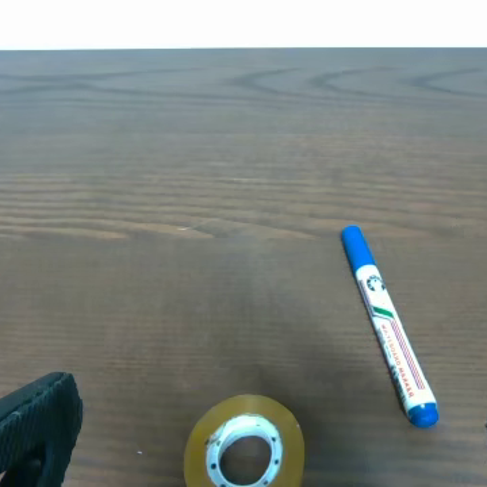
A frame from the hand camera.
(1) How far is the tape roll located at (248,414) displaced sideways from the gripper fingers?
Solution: Estimate: 1.5 cm to the left.
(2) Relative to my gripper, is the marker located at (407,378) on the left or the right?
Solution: It's right for the marker located at (407,378).
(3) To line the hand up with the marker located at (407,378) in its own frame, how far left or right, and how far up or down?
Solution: It's 6.8 cm to the right and 9.3 cm down.
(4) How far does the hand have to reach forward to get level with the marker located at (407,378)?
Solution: 10.7 cm more.
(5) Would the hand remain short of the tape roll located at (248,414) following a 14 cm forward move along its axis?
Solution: nope
